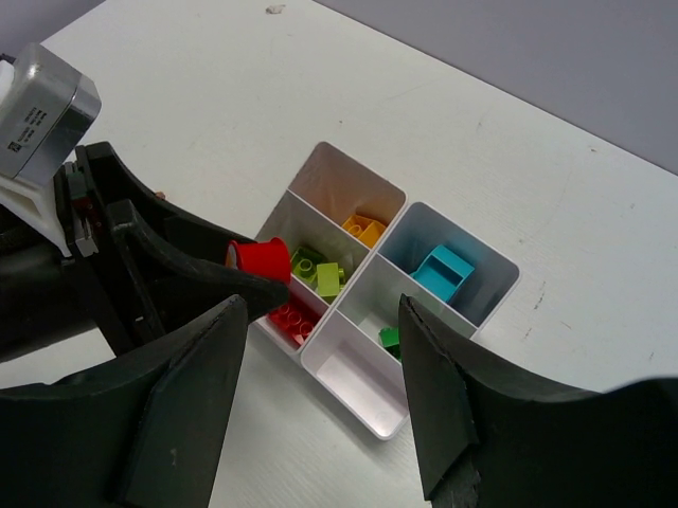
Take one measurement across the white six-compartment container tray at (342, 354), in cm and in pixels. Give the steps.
Actual size ≈ 16.1 cm
Edge pixels: (297, 363), (425, 204)
Apparent size = √((425 − 297)² + (363 − 204)²) = 204 px
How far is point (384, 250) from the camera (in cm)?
33.0
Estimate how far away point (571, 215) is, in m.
0.448
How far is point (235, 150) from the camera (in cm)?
52.7
